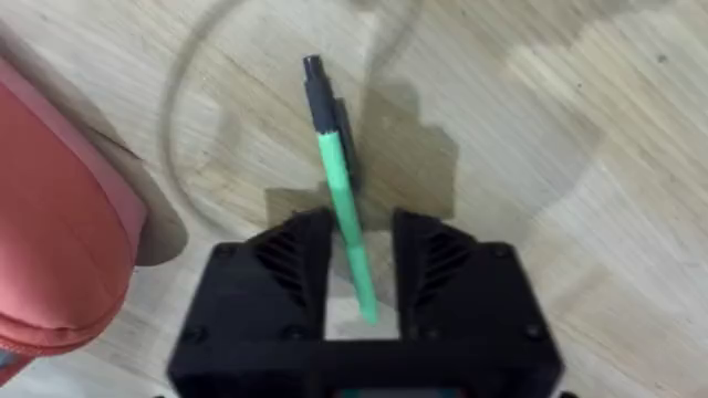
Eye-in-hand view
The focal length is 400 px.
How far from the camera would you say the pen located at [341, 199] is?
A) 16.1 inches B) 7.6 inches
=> B)
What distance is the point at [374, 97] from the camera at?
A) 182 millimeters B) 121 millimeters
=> A)
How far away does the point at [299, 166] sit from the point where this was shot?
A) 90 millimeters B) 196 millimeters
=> B)
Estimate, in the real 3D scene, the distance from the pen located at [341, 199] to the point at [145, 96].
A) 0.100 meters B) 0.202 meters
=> A)
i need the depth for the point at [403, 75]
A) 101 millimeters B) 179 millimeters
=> B)
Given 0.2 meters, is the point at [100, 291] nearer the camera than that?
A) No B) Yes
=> B)
